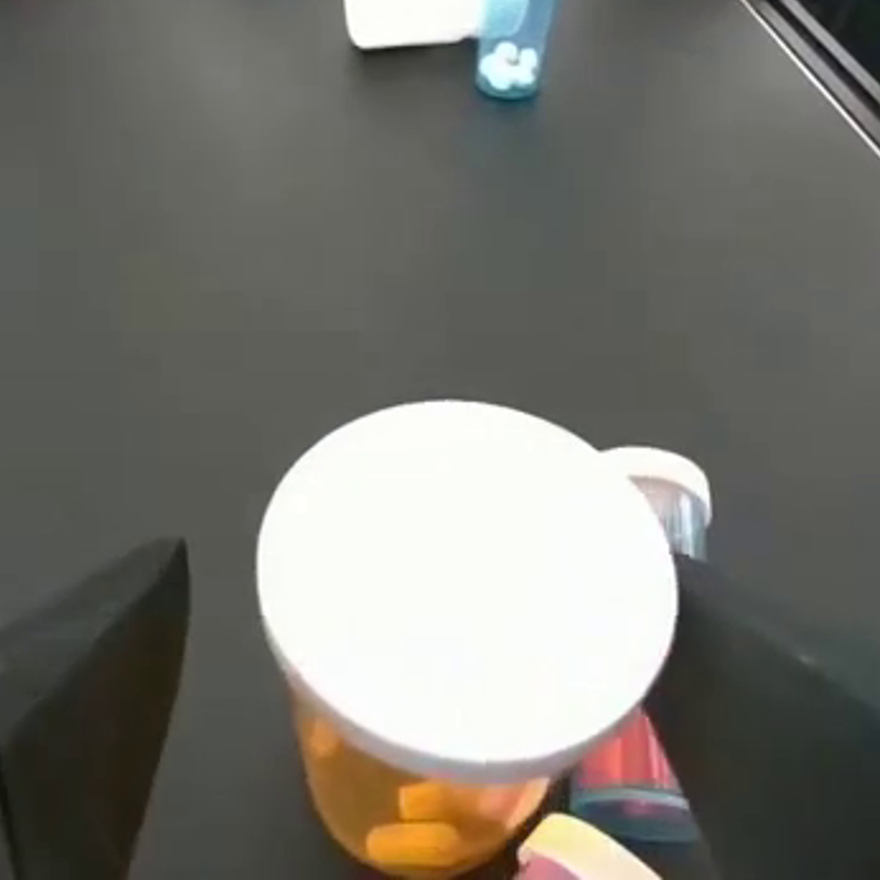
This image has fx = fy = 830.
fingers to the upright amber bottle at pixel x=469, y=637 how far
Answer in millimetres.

I'd put it at 28 millimetres.

